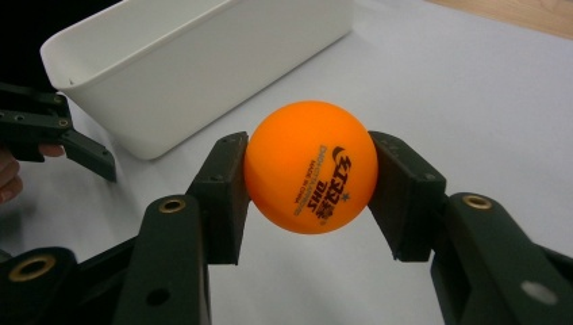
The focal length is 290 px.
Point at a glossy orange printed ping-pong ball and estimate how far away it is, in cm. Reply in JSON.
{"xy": [311, 161], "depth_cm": 8.2}
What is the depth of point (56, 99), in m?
0.204
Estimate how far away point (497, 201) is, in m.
0.186
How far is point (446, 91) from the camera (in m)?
0.250
